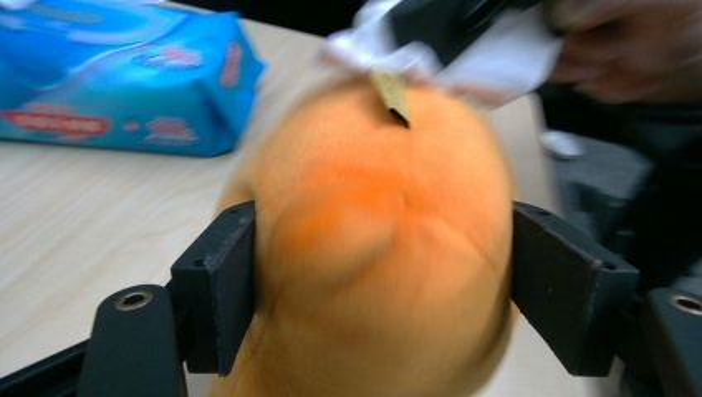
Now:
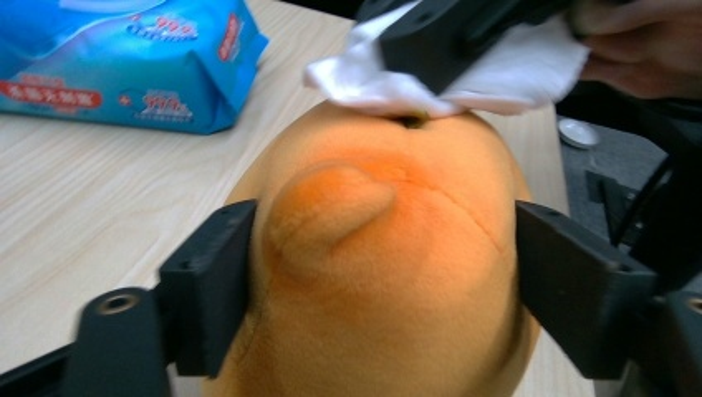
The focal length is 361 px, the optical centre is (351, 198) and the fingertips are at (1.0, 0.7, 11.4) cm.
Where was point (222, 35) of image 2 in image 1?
[224, 62]
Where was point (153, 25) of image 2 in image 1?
[158, 55]
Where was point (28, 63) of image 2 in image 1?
[36, 93]
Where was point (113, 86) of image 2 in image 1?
[119, 114]
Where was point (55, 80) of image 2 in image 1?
[62, 108]
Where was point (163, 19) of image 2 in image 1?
[168, 49]
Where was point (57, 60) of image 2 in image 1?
[65, 90]
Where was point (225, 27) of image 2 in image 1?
[227, 55]
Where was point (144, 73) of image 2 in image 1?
[150, 101]
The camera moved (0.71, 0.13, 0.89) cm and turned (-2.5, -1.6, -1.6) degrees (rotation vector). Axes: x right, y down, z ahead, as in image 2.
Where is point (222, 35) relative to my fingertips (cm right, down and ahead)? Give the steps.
In image 1: (224, 62)
Lens distortion: small
With the camera's turn undone = (224, 62) rotated by (2.5, 1.6, 1.6) degrees = (237, 42)
Shift in x = 237 - 222 = 15 px
Pixels from centre = 237 - 351 = -114 px
Depth = (focal length × move right - pixels from centre × move ahead) / shift = (361 × 0.71 - (-114) × 0.89) / 15 = (256.31 - (-101.46)) / 15 = 357.77 / 15 = 23.9 cm
Right of the camera ≈ -8.5 cm
Down from the camera ≈ -10.9 cm
Offset = (right, down, depth) - fingertips = (-8.5, -10.9, 23.9) - (1.0, 0.7, 11.4) = (-9.5, -11.6, 12.5) cm
Would the fingertips close on that exact spot? no
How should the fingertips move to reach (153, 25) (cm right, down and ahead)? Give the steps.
In image 1: (158, 55)
Lens distortion: small
With the camera's turn undone = (158, 55) rotated by (2.5, 1.6, 1.6) degrees = (172, 33)
Shift in x = 172 - 153 = 19 px
Pixels from centre = 172 - 351 = -179 px
Depth = (focal length × move right - pixels from centre × move ahead) / shift = (361 × 0.71 - (-179) × 0.89) / 19 = (256.31 - (-159.31)) / 19 = 415.62 / 19 = 21.9 cm
Right of the camera ≈ -12.2 cm
Down from the camera ≈ -10.6 cm
Offset = (right, down, depth) - fingertips = (-12.2, -10.6, 21.9) - (1.0, 0.7, 11.4) = (-13.2, -11.3, 10.5) cm
Would the fingertips close on that exact spot? no
